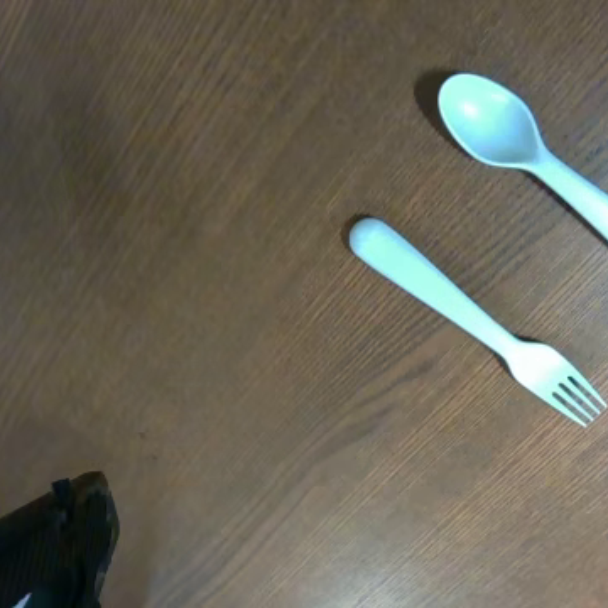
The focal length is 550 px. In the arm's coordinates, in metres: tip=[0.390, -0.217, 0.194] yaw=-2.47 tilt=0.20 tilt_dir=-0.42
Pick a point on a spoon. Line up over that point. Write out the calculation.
Spoon: at (487, 115)
Going straight down, the gripper lands at: (417, 276)
Offset right in the image ≈ 0.032 m
Offset up in the image ≈ 0.079 m
Image right, in the arm's axes = (cos(yaw), sin(yaw)) = (cos(-2.47), sin(-2.47)) = (-0.783, -0.622)
Image up, in the arm's axes = (-sin(yaw), cos(yaw)) = (0.622, -0.783)
Move = offset right × image right + offset up × image up = 0.032 × (-0.783, -0.622) + 0.079 × (0.622, -0.783) = (0.024, -0.082) m
New position = tip + move = (0.390, -0.217) + (0.024, -0.082) = (0.414, -0.299) m
Distance to move = √(0.024² + (-0.082)²) = 0.085 m
Lined up before the move (within 0.02 m)? 0.085 ≥ 0.02, so no
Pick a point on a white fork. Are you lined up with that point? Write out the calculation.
White fork: at (539, 365)
Going straight down, the gripper lands at: (417, 276)
Offset right in the image ≈ 0.066 m
Offset up in the image ≈ -0.047 m
Image right, in the arm's axes = (cos(yaw), sin(yaw)) = (cos(-2.47), sin(-2.47)) = (-0.783, -0.622)
Image up, in the arm's axes = (-sin(yaw), cos(yaw)) = (0.622, -0.783)
Move = offset right × image right + offset up × image up = 0.066 × (-0.783, -0.622) + (-0.047) × (0.622, -0.783) = (-0.081, -0.004) m
New position = tip + move = (0.390, -0.217) + (-0.081, -0.004) = (0.309, -0.221) m
Distance to move = √((-0.081)² + (-0.004)²) = 0.081 m
Lined up (within 0.02 m)? 0.081 ≥ 0.02, so no
